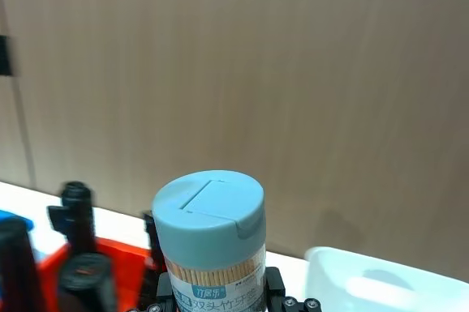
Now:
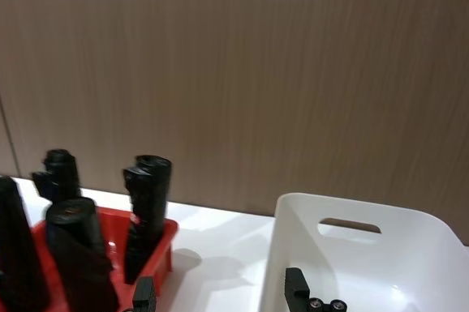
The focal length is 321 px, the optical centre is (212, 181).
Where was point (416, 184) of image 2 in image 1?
[457, 241]
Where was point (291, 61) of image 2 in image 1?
[330, 101]
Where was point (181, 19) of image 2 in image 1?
[215, 47]
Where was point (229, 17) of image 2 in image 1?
[266, 49]
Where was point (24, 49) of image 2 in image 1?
[49, 64]
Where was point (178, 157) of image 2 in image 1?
hidden
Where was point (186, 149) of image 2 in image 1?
hidden
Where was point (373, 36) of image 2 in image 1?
[425, 81]
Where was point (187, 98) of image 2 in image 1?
[214, 128]
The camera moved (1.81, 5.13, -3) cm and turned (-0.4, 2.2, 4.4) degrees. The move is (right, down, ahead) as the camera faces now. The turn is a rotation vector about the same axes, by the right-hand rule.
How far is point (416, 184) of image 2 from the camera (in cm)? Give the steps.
Same point in image 1: (457, 241)
Lens distortion: small
Without the rotation = (457, 241) rotated by (0.4, -2.2, -4.4) degrees = (441, 219)
Shift in y = 219 - 184 = 35 px
Pixels from centre = 219 - 181 = 38 px
Depth = (focal length × move down - pixels from centre × move ahead) / shift = (321 × 5.13 - 38 × (-3)) / 35 = (1646.73 - (-114)) / 35 = 1760.73 / 35 = 50.3 cm
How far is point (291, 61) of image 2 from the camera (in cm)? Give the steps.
Same point in image 1: (330, 101)
Lens distortion: small
Without the rotation = (330, 101) rotated by (0.4, -2.2, -4.4) degrees = (310, 91)
Shift in y = 91 - 61 = 30 px
Pixels from centre = 91 - 181 = -90 px
Depth = (focal length × move down - pixels from centre × move ahead) / shift = (321 × 5.13 - (-90) × (-3)) / 30 = (1646.73 - 270) / 30 = 1376.73 / 30 = 45.9 cm
